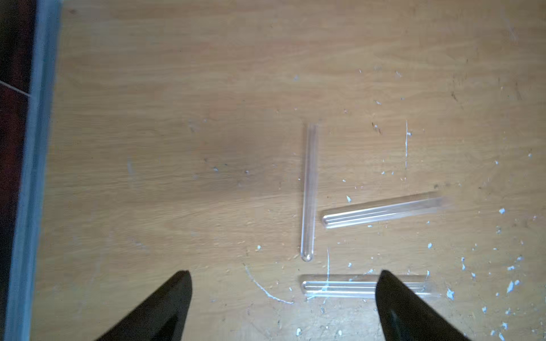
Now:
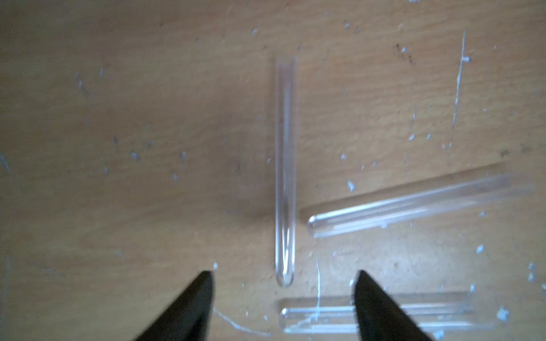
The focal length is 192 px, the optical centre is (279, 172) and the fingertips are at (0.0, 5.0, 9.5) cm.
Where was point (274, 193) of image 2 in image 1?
[301, 199]
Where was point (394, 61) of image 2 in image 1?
[371, 131]
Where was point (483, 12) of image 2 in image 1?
[415, 112]
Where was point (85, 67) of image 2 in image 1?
[195, 117]
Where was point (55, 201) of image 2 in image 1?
[156, 195]
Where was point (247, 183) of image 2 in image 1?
[285, 192]
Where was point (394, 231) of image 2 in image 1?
[376, 230]
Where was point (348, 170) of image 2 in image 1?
[346, 188]
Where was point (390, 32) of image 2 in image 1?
[368, 116]
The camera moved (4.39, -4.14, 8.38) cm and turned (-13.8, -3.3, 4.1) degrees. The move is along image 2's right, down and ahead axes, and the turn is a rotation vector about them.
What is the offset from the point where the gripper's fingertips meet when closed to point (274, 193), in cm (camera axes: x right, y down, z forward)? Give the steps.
Match in image 1: (301, 199)
Lens distortion: small
Corrected for the turn = (301, 199) rotated by (13.8, 3.3, -4.1) degrees = (312, 151)
Shift in y = 151 - 193 = -42 px
Pixels from centre = 151 - 172 = -21 px
Depth = (focal length * move down - pixels from centre * move ahead) / shift = (192 * (-4.14) - (-21) * 8.38) / (-42) = (-794.88 - (-175.98)) / (-42) = -618.9 / (-42) = 14.7 cm
Right of the camera = (x - centre x) * depth / focal length = (274 - 279) * 14.7 / 192 = -0.4 cm
Down from the camera = (y - centre y) * depth / focal length = (193 - 172) * 14.7 / 192 = 1.6 cm
From the fingertips = (right, down, depth) - fingertips = (-0.4, 1.6, 14.7) - (0.0, 5.0, 9.5) = (-0.4, -3.4, 5.2) cm
Between the fingers? no
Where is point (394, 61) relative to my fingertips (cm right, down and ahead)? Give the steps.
Match in image 1: (371, 131)
Lens distortion: small
Corrected for the turn = (371, 131) rotated by (13.8, 3.3, -4.1) degrees = (389, 69)
Shift in y = 69 - 61 = 8 px, too small to triangulate
Estimated depth: about 13.4 cm
Right of the camera: about 8.0 cm
Down from the camera: about -7.3 cm
From the fingertips = (right, down, depth) - fingertips = (8.0, -7.3, 13.4) - (0.0, 5.0, 9.5) = (8.0, -12.3, 3.9) cm
Between the fingers? no
